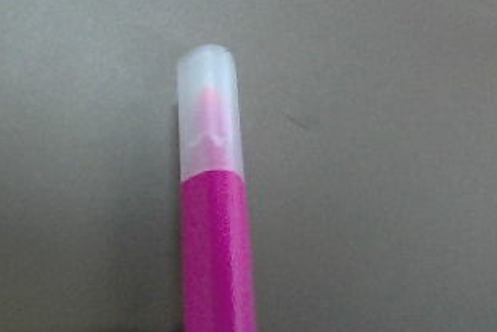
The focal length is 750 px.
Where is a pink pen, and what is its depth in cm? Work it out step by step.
Location: (214, 242)
Endpoints: (183, 291), (251, 286)
Span in the image = sqrt((251 - 183)^2 + (291 - 286)^2) = 68 px
Real span: about 1.4 cm
Distance = focal length * real span / span in the image = 750 * 1.4 / 68 = 15.4 cm
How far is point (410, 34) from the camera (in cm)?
22.2
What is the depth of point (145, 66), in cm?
20.6
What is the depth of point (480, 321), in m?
0.182
